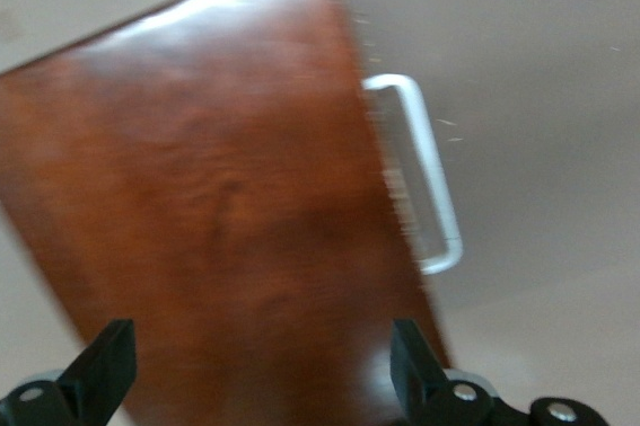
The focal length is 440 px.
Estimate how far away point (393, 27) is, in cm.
44.8
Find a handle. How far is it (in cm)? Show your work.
Position in the image: (410, 144)
Edge pixels: (388, 74), (441, 270)
Size in pixels = sqrt((441 - 388)**2 + (270 - 74)**2) = 203 px
Physical size ~ 24.1 cm
Depth = focal length * physical size / size in pixels = 440 * 24.1 / 203 = 52.2 cm
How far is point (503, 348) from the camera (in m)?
0.557
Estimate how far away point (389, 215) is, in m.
0.283
